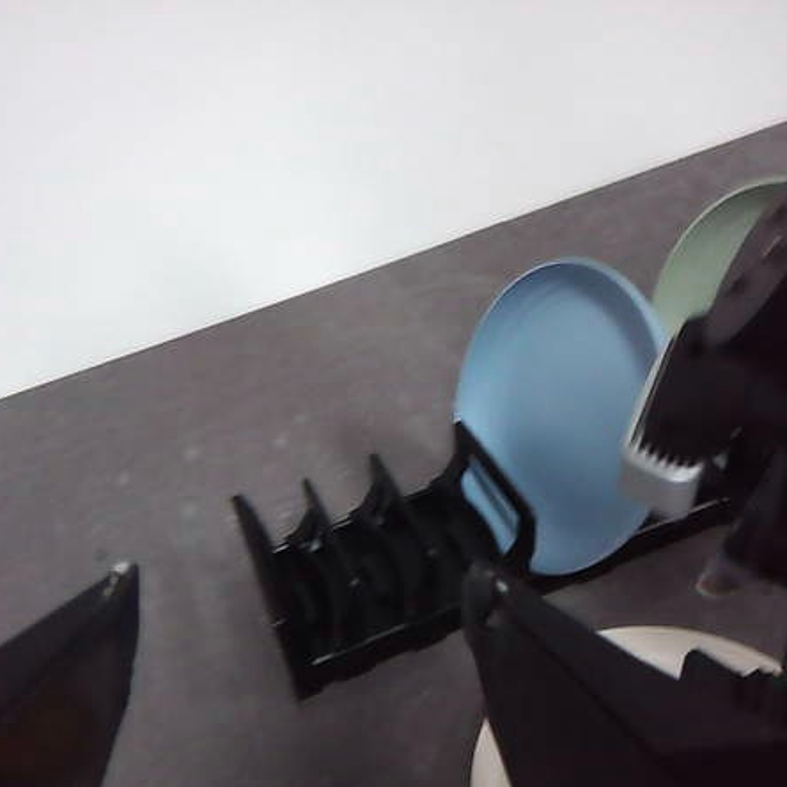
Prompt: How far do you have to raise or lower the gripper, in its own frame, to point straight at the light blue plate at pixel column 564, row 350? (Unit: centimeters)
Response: down: 6.9

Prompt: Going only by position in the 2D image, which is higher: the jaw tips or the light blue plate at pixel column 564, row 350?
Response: the light blue plate at pixel column 564, row 350

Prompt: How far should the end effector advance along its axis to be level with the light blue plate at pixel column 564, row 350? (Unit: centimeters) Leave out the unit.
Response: 40.8

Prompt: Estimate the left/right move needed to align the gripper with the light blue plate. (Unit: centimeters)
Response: right: 17.4

